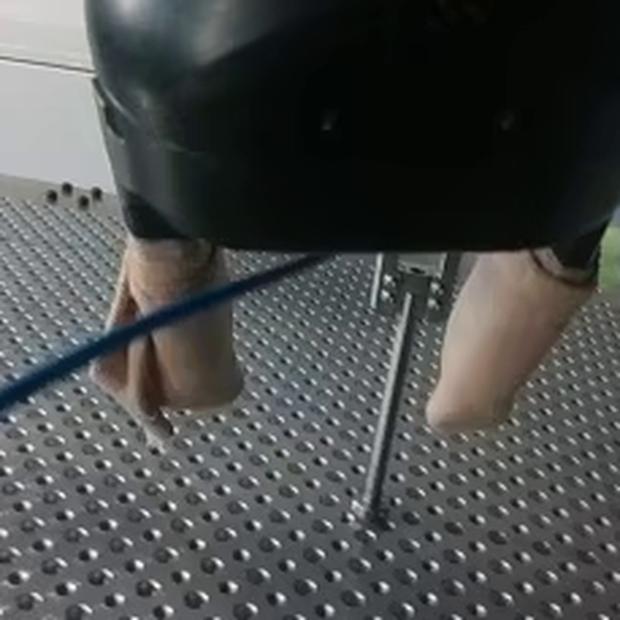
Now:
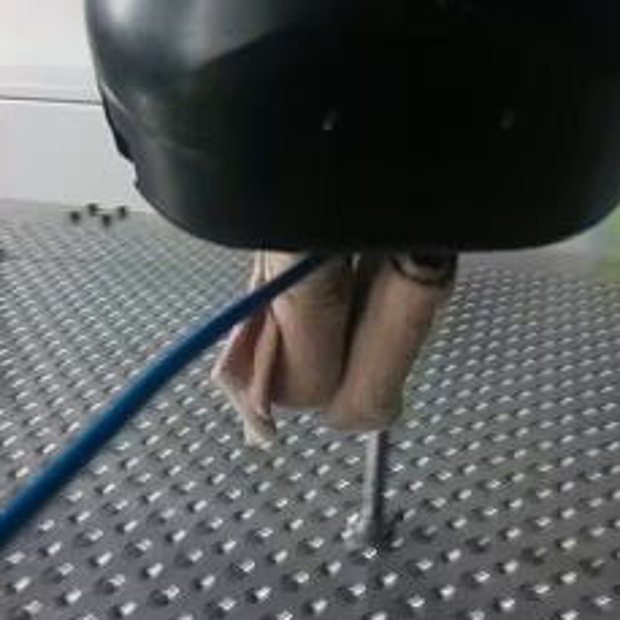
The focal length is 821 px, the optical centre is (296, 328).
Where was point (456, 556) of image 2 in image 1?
[438, 536]
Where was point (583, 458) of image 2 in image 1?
[531, 456]
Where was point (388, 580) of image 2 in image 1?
[387, 556]
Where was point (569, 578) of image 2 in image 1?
[526, 556]
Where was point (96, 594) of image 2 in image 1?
[155, 563]
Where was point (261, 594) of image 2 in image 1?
[288, 565]
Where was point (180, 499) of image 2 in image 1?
[208, 483]
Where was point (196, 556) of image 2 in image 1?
[230, 532]
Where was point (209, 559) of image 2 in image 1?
[243, 535]
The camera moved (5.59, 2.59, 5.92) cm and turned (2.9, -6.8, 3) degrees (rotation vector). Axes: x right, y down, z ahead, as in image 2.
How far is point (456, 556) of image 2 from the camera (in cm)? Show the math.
Same point in image 1: (438, 536)
Lens distortion: small
Without the rotation = (438, 536) rotated by (-2.9, 6.8, -3) degrees = (556, 577)
Parallax in x = 556 - 456 = 100 px
Pixels from centre = 556 - 296 = 260 px
Depth = (focal length · move right - pixels from centre · move ahead) / parallax = (821 · 5.59 - 260 · 5.92) / 100 = (4589.39 - 1539.2) / 100 = 3050.19 / 100 = 30.5 cm
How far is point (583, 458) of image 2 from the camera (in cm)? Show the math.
Same point in image 1: (531, 456)
Lens distortion: small
Without the rotation = (531, 456) rotated by (-2.9, 6.8, -3) degrees = (651, 490)
Parallax in x = 651 - 583 = 68 px
Pixels from centre = 651 - 296 = 355 px
Depth = (focal length · move right - pixels from centre · move ahead) / parallax = (821 · 5.59 - 355 · 5.92) / 68 = (4589.39 - 2101.6) / 68 = 2487.79 / 68 = 36.6 cm
